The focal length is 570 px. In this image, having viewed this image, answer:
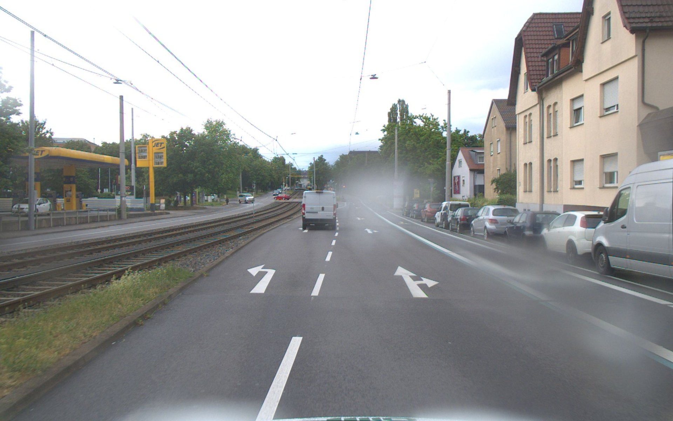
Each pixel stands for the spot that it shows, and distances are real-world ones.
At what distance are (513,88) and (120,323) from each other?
125 ft

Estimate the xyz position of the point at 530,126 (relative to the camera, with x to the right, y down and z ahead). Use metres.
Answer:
(12.78, -5.22, 38.45)

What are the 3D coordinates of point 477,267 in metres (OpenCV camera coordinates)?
(3.42, 1.46, 14.31)

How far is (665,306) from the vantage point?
9265 mm

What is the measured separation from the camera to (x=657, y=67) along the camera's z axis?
75.6ft

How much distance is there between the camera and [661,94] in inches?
908

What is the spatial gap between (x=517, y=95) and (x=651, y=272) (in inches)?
1215

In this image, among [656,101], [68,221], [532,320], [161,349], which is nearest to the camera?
[161,349]

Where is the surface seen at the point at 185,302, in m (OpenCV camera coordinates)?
(-2.44, 1.41, 8.82)

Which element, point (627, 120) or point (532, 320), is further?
point (627, 120)

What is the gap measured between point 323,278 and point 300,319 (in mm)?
4175

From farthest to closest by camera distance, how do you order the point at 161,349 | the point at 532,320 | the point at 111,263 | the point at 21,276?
the point at 111,263 → the point at 21,276 → the point at 532,320 → the point at 161,349

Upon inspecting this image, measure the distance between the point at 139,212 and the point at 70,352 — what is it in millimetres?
57143

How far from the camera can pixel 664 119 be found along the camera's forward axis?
70.0ft

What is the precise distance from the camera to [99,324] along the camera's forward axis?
6.65 metres

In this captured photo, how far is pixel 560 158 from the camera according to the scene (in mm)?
33058

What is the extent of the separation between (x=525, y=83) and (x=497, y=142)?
18421 millimetres

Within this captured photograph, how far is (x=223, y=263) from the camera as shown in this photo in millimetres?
14480

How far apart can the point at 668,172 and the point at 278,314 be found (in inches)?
332

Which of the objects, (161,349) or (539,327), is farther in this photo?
(539,327)

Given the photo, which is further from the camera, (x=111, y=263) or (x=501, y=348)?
(x=111, y=263)

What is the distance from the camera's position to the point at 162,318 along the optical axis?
7711 millimetres

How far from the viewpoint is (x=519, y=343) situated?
659cm
